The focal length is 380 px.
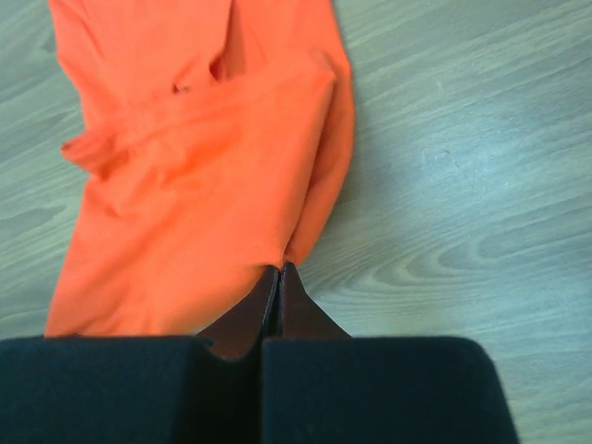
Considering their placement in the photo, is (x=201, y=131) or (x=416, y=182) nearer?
(x=416, y=182)

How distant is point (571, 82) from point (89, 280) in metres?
0.349

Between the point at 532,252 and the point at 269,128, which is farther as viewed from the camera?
the point at 269,128

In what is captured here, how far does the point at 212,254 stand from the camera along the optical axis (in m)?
0.250

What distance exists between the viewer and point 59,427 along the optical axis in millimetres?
29

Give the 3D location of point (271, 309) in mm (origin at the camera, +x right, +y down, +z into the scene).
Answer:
(-7, 23, 99)

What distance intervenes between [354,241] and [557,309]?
4.90 inches

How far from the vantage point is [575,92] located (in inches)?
8.45

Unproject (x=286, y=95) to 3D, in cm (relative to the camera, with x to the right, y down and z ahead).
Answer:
(-0.6, -8.6, 25.5)

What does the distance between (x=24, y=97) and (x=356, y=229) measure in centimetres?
33.7

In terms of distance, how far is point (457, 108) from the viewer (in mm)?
234

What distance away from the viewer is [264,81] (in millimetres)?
263

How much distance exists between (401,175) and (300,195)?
72 millimetres

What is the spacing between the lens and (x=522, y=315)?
0.726ft

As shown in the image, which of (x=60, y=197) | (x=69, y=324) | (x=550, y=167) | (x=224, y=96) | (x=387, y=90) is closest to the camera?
(x=550, y=167)

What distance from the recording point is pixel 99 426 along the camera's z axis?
29 millimetres

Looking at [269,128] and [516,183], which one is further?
[269,128]

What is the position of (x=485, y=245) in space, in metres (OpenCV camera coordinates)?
(0.116, 0.014, 0.228)

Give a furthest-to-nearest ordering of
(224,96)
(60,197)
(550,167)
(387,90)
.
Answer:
(60,197)
(224,96)
(387,90)
(550,167)

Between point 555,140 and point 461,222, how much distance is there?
70 millimetres

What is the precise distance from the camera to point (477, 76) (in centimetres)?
23.1

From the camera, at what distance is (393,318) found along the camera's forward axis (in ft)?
0.802

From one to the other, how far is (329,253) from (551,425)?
0.163 m
